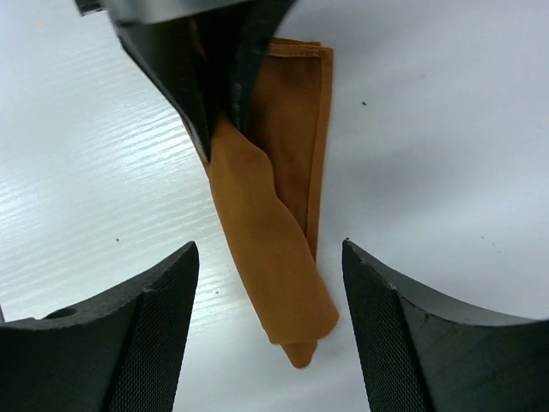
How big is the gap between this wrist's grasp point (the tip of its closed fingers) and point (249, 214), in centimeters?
4.1

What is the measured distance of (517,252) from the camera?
0.694 ft

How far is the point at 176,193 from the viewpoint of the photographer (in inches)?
8.70

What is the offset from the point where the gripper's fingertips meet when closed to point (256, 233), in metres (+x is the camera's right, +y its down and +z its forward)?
(-0.007, -0.006, 0.038)

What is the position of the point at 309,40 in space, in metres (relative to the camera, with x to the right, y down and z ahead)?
(0.024, -0.109, 0.219)

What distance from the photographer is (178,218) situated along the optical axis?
0.724 feet

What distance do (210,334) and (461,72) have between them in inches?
9.26

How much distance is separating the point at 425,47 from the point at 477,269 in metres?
0.147

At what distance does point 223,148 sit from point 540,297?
0.218 meters

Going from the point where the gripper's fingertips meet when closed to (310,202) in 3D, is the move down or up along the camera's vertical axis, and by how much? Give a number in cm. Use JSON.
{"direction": "up", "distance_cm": 2.3}

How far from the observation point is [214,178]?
0.622 feet

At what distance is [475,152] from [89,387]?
23.4cm

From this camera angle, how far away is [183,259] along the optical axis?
12.4cm

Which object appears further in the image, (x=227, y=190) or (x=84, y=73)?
(x=84, y=73)

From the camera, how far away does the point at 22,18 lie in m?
0.227

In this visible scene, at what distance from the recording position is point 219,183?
0.613ft

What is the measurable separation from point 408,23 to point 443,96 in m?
0.053

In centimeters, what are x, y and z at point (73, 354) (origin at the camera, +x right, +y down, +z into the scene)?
(-3.4, 2.5, 5.7)

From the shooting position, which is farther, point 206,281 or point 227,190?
point 206,281

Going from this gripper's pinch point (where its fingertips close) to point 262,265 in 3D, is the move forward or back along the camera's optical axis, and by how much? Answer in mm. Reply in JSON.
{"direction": "forward", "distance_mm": 39}

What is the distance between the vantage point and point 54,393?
57 millimetres

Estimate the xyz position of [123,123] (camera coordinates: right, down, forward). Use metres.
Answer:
(-0.100, -0.056, 0.223)

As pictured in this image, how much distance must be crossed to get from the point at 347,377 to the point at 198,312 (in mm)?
105

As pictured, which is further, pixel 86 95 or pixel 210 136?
pixel 86 95

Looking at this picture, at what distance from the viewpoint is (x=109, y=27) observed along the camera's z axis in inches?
8.84
